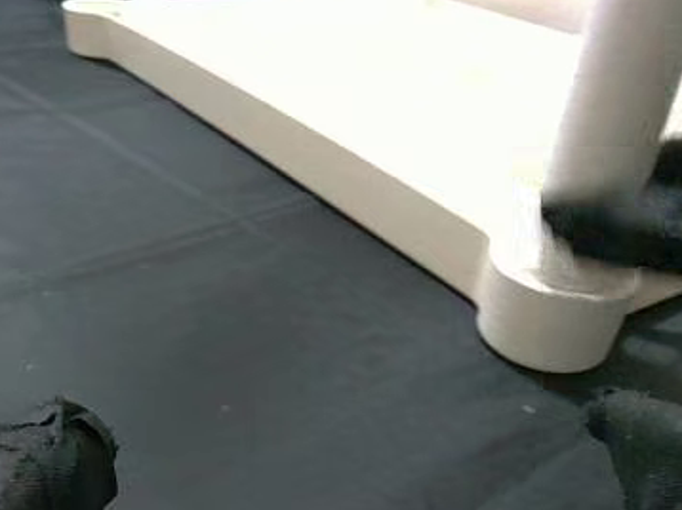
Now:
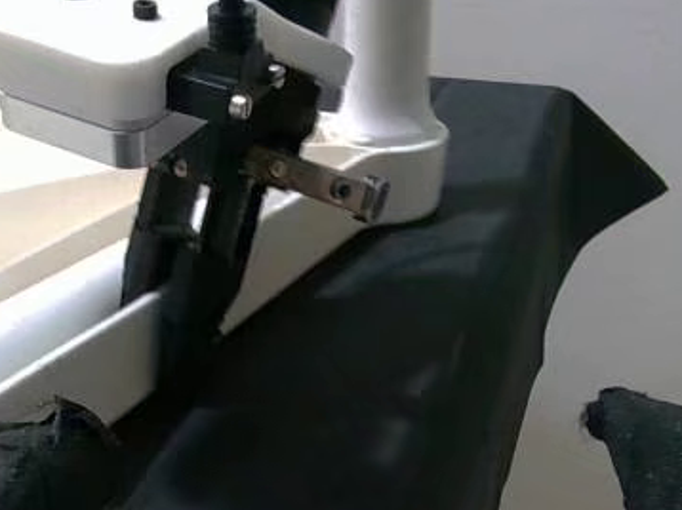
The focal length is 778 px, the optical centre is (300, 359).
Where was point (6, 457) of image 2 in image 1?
on the gripper
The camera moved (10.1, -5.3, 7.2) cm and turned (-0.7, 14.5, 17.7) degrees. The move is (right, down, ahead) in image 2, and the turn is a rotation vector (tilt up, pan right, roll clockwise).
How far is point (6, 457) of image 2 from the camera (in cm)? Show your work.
Same point in image 1: it moves with the camera, so can't triangulate
Depth by eye ~ 8.1 cm
